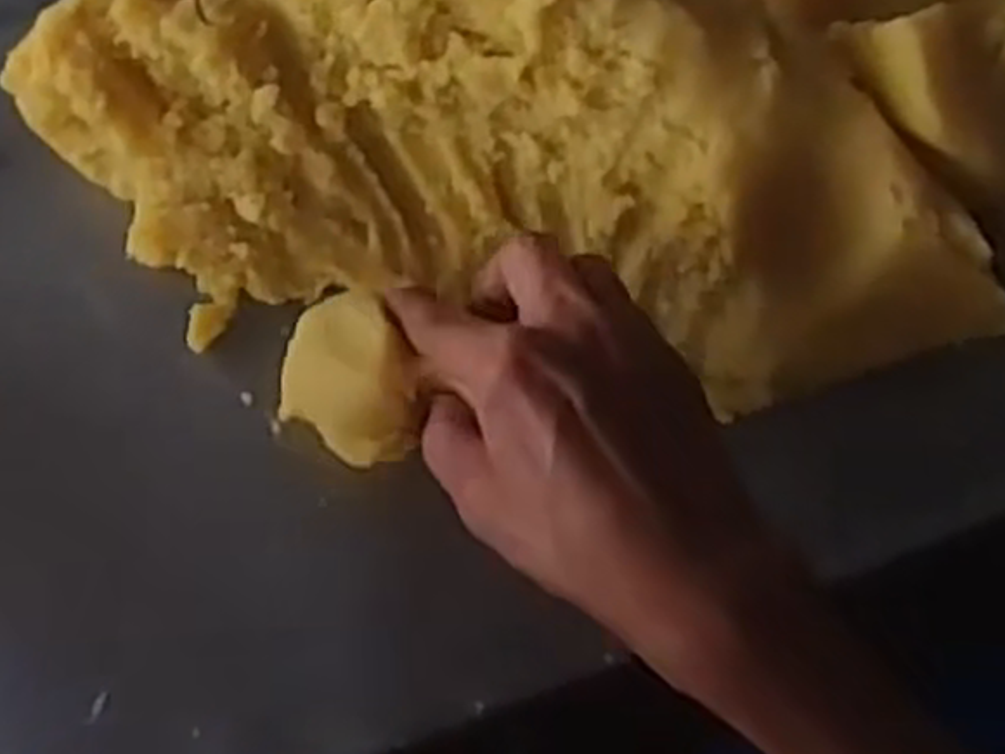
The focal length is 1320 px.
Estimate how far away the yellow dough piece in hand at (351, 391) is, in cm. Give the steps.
Edges: (351, 291), (351, 468)
Actual span ≈ 6.1 cm
Span in the image = 468 − 291 = 177 px
Distance = focal length × actual span / span in the image = 1320 × 6.1 / 177 = 45.5 cm
